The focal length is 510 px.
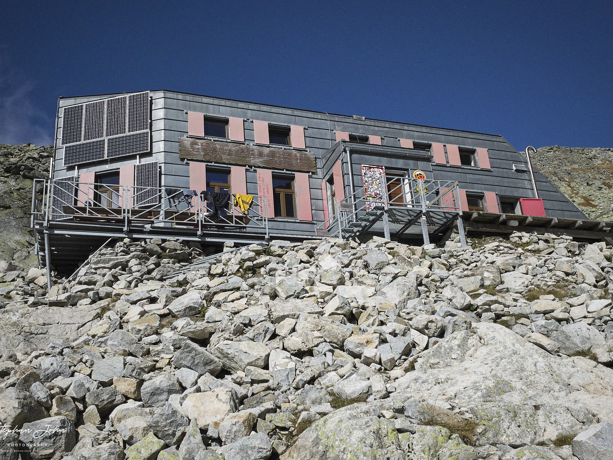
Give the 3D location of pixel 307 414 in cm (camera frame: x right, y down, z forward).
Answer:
(2, 255, 697)

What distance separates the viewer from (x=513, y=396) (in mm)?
7089

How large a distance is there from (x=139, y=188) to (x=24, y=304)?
637cm

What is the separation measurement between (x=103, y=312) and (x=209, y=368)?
15.1ft

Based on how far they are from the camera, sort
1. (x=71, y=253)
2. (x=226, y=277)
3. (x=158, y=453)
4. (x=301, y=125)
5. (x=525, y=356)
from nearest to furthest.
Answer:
(x=158, y=453)
(x=525, y=356)
(x=226, y=277)
(x=71, y=253)
(x=301, y=125)

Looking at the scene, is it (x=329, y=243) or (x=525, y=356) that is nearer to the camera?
(x=525, y=356)

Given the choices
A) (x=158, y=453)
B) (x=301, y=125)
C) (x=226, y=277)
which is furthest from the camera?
(x=301, y=125)

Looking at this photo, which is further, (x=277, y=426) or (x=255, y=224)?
(x=255, y=224)

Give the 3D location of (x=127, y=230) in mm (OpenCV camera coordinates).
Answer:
(-5536, 10, 15712)

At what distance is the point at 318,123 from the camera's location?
2142 cm

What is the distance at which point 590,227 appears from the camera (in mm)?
20139

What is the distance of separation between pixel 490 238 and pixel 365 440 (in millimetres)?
13773

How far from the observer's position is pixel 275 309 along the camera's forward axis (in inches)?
408

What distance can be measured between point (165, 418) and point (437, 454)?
11.7 feet

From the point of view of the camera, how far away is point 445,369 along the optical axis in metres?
7.99

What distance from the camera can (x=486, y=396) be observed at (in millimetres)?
7065

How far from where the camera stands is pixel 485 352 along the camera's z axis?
8257 mm

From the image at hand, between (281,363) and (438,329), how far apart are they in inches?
114

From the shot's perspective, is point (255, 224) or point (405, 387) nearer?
point (405, 387)

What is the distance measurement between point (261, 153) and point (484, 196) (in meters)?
10.2

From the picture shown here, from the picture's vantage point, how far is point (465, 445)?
599cm

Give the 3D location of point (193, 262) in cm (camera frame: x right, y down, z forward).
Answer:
(-352, 100, 1580)

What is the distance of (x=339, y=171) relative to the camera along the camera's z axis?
1905 centimetres
